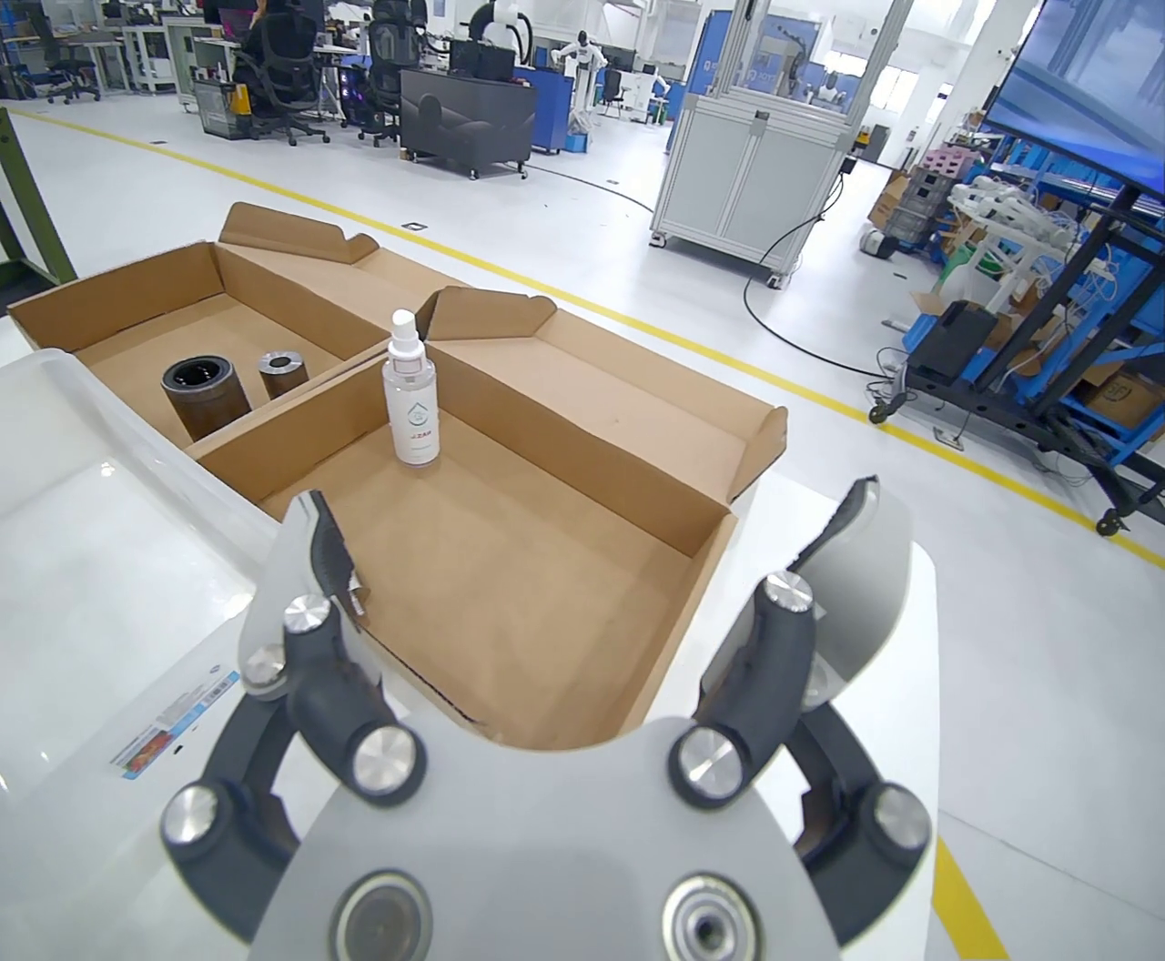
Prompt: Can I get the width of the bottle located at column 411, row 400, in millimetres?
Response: 41 millimetres.

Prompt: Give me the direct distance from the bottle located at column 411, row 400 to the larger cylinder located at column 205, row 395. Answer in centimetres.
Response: 16.3 centimetres.

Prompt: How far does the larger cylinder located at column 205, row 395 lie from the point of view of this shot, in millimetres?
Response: 334 millimetres.

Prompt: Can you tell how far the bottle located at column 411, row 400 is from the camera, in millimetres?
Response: 346 millimetres.

